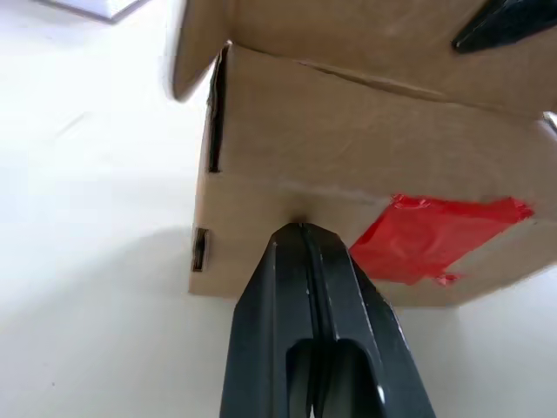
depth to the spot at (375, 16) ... 100 millimeters
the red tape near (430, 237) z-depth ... 102 millimeters
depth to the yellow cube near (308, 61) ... can't see any yellow cube
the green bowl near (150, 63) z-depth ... not in frame
